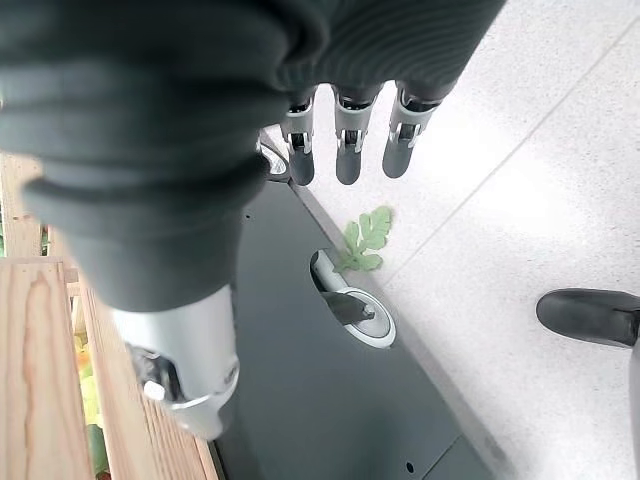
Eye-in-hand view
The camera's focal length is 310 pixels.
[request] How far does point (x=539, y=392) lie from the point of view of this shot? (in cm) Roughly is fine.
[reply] Looks like 45 centimetres.
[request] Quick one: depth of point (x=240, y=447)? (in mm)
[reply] Roughly 276 millimetres.
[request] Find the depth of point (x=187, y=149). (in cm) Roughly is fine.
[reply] Its depth is about 5 centimetres.
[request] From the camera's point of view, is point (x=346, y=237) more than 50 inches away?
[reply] No
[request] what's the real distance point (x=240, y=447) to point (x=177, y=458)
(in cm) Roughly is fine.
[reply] Roughly 7 centimetres in a straight line.
